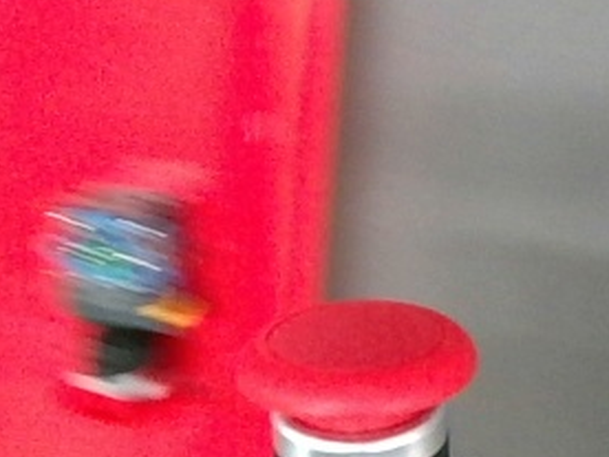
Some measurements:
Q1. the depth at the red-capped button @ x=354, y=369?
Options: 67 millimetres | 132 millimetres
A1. 132 millimetres

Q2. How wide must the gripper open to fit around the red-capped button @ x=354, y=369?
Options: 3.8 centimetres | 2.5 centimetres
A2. 3.8 centimetres

